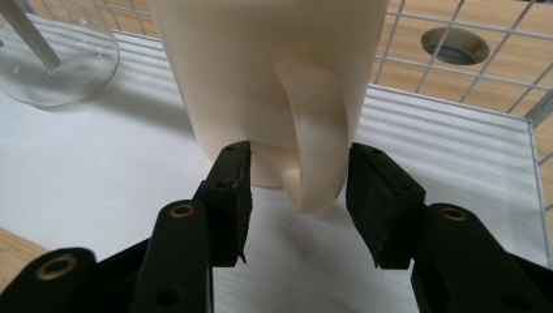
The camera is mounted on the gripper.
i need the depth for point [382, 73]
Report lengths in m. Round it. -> 0.20 m
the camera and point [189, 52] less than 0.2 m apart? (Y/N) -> Y
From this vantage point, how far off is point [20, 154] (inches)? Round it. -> 6 in
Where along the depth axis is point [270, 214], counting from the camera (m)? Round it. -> 0.13 m
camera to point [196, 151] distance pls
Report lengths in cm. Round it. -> 15 cm
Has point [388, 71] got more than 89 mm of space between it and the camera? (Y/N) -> Y
